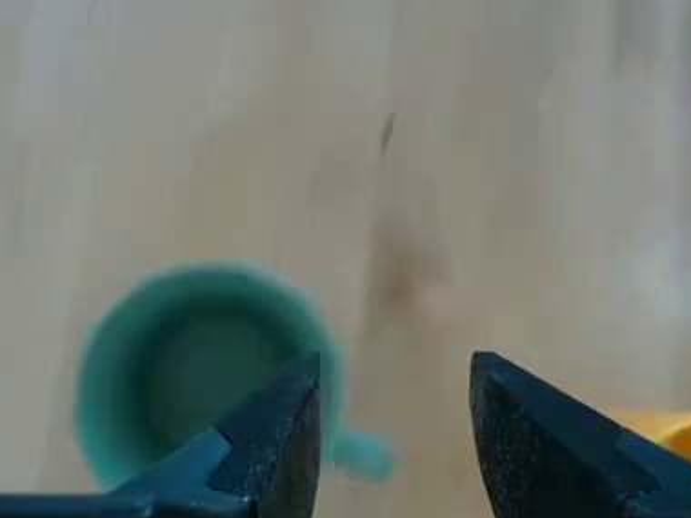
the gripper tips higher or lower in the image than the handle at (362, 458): higher
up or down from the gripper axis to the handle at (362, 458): down
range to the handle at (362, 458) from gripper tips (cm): 20.5
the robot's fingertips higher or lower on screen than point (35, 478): higher
